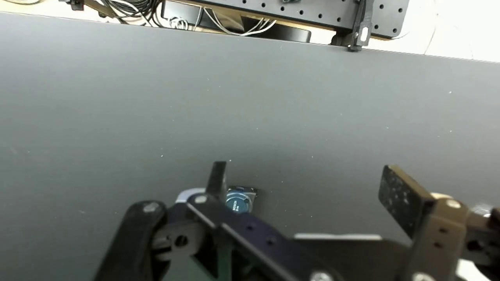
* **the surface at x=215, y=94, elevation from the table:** 0 millimetres
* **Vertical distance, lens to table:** 488 millimetres
